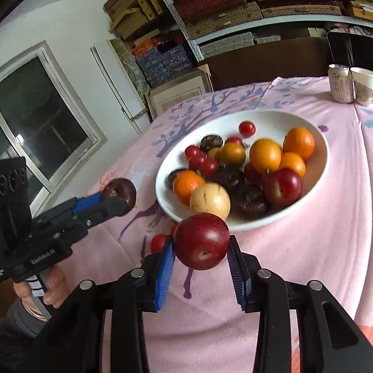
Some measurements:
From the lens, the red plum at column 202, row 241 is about 9.9 centimeters away.
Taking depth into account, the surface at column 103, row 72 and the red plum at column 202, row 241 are 163.7 centimeters apart.
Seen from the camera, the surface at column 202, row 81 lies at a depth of 112.3 centimeters.
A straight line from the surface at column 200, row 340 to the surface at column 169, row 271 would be 9.3 centimeters long.
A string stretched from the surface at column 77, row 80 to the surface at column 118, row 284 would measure 155.6 centimeters.
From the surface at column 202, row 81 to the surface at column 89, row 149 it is 101.5 centimeters.
